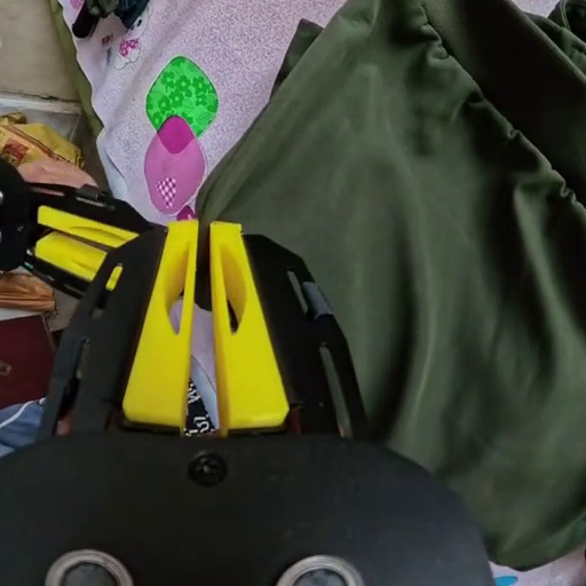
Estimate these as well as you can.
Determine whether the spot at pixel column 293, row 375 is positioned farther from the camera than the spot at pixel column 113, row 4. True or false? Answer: false
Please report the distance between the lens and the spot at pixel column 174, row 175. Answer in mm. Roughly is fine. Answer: 436
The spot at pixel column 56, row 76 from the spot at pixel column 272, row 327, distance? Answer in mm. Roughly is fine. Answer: 2711
